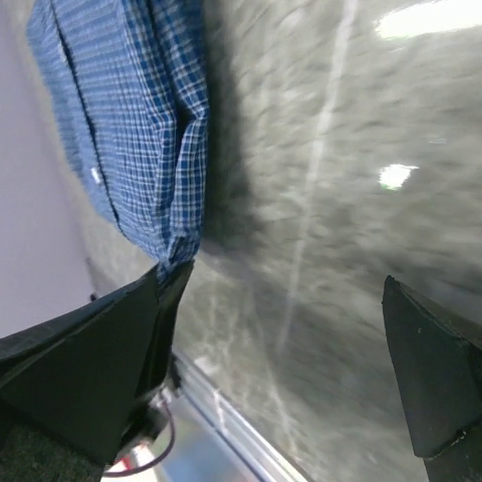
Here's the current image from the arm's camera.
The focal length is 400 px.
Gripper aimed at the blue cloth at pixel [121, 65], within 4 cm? no
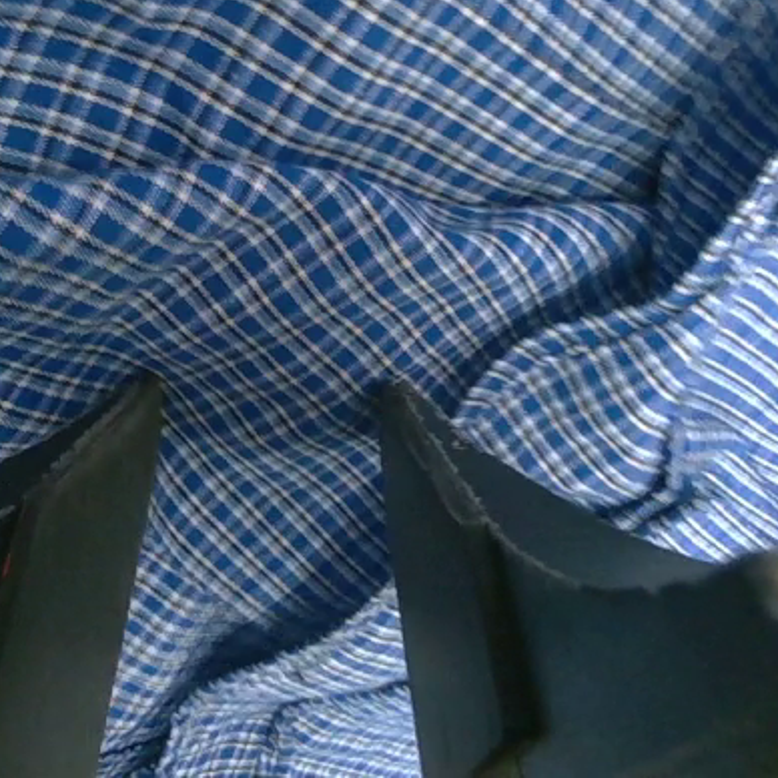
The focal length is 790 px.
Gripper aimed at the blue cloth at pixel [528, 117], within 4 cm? no
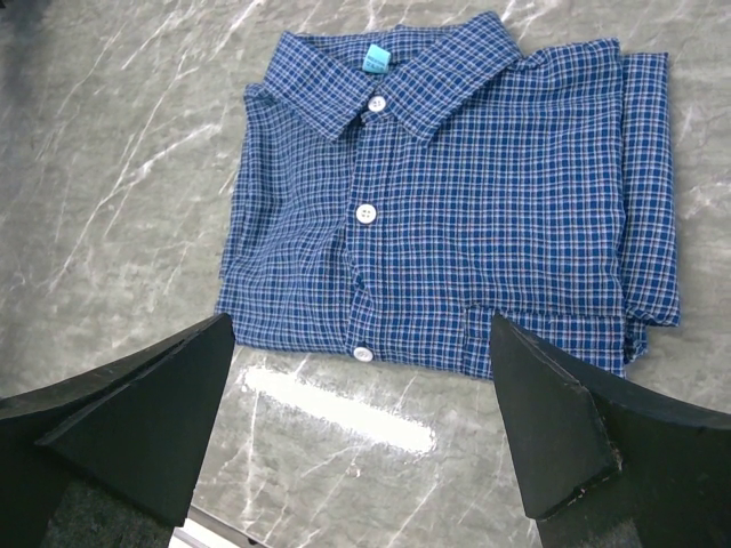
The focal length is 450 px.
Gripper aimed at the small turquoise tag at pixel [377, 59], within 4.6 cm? yes
